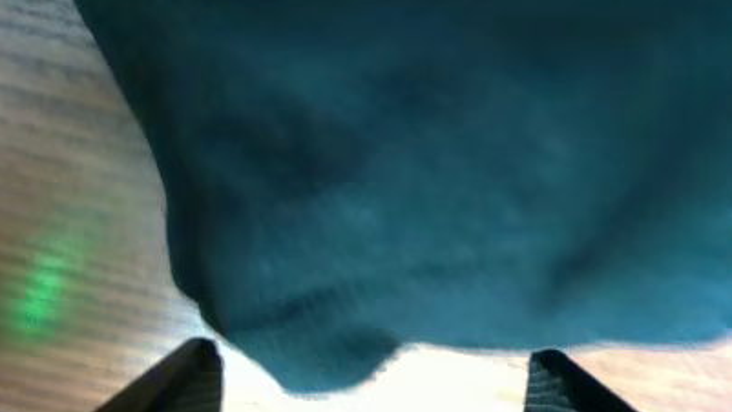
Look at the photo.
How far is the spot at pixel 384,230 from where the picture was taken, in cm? About 9.1 centimeters from the camera.
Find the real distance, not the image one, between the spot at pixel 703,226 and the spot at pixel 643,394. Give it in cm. Looks like 6.1 centimeters.
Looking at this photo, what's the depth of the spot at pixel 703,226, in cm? Somewhere near 8.7 centimeters.
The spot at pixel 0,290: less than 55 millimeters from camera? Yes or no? no
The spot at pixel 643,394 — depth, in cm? Its depth is about 13.3 centimeters.
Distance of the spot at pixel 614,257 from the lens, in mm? That's 94 millimeters.
